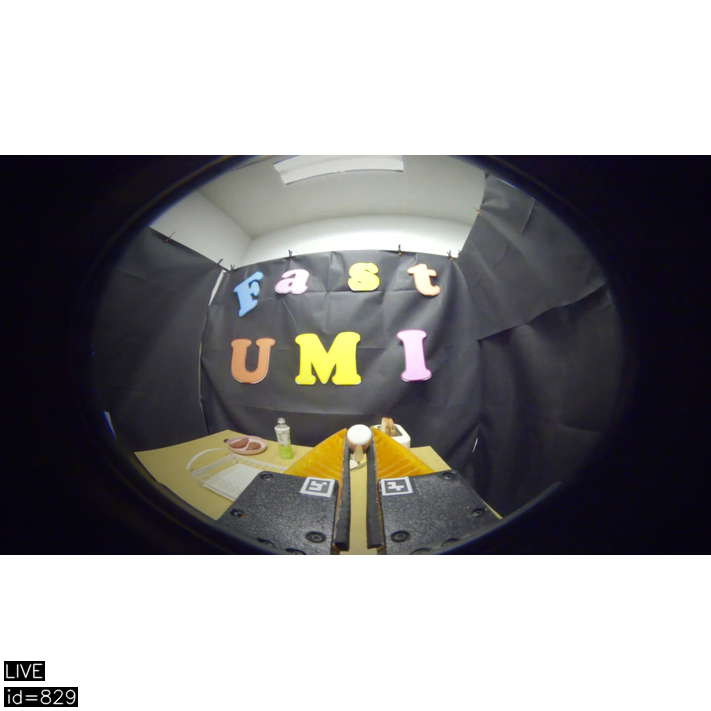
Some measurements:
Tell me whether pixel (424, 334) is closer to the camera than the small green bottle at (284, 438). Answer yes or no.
No
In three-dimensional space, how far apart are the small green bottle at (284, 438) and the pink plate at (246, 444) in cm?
26.9 centimeters
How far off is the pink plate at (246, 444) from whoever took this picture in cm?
64.1 centimeters
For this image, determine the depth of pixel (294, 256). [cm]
105.9 centimeters
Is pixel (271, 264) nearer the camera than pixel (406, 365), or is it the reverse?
Pixel (406, 365)
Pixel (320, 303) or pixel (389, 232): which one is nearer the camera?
Pixel (320, 303)
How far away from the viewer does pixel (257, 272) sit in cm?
103.8 centimeters
